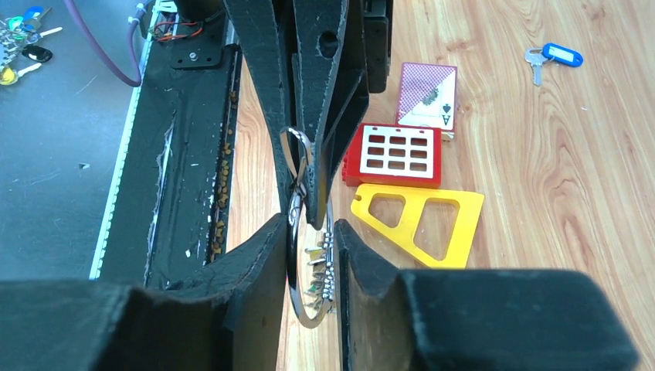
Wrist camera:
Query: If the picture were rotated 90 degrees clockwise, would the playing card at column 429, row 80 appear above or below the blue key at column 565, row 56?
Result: above
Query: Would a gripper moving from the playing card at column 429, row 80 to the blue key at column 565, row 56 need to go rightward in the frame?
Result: yes
